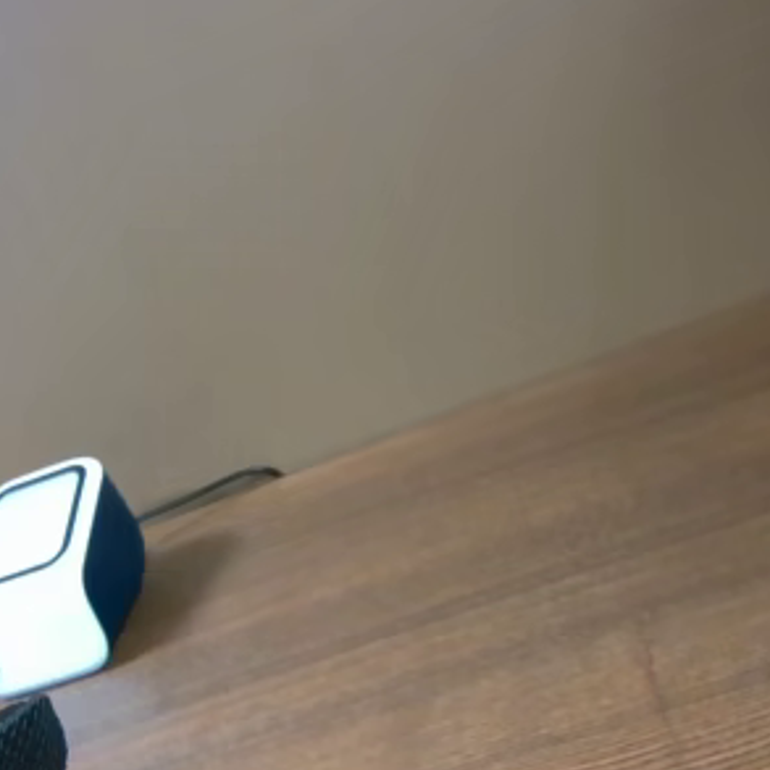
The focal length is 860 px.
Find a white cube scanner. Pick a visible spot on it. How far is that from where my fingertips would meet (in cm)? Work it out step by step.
Where the fingertips would meet: pixel (471, 746), depth ≈ 9.5 cm
White cube scanner: pixel (45, 589), depth ≈ 46.8 cm
Forward = object depth - fingertip depth = 46.8 - 9.5 = 37.3 cm
Right of the fingertips ≈ -23.6 cm
Down from the fingertips ≈ 5.2 cm
Distance = √(forward² + right² + down²) = √(37.3² + (-23.6)² + 5.2²) = 44.4 cm
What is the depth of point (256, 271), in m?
0.573
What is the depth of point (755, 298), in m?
0.624
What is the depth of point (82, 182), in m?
0.535
